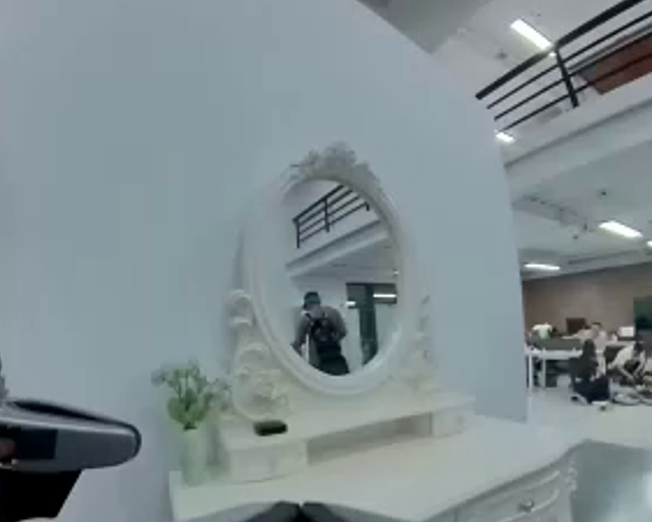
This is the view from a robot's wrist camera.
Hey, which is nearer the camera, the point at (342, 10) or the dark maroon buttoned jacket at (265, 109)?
I can't find the dark maroon buttoned jacket in this picture.
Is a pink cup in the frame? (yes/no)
no
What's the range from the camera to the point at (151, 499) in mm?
Somewhere near 672 millimetres.
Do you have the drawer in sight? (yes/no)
yes
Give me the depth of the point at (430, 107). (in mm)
The camera is 1387 millimetres from the point at (430, 107).
